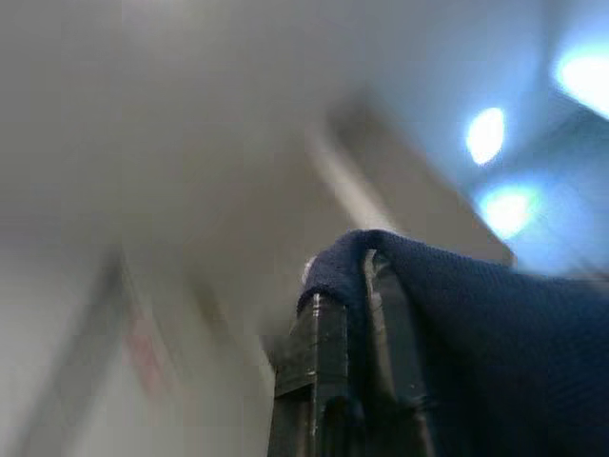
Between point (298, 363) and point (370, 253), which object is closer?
point (298, 363)

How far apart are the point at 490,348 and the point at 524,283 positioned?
1.6cm

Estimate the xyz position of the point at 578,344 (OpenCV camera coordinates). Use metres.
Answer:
(0.045, 0.020, 0.063)

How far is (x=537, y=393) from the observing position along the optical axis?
0.064 metres

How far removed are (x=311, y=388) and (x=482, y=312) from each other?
35 millimetres

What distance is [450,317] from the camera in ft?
0.245

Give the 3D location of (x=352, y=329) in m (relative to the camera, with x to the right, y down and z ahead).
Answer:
(0.008, 0.019, 0.071)

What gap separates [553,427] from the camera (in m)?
0.062

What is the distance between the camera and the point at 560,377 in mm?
62

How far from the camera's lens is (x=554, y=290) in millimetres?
72

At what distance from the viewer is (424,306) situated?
0.080 m

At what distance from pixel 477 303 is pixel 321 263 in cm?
3.4

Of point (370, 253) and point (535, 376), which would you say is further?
point (370, 253)

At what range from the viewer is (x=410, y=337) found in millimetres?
67

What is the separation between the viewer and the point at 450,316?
0.075 meters

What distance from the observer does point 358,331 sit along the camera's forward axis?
2.85 inches

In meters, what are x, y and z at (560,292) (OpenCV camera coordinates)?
(0.047, 0.013, 0.071)

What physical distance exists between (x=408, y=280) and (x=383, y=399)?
0.030 metres

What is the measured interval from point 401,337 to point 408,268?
0.075 feet
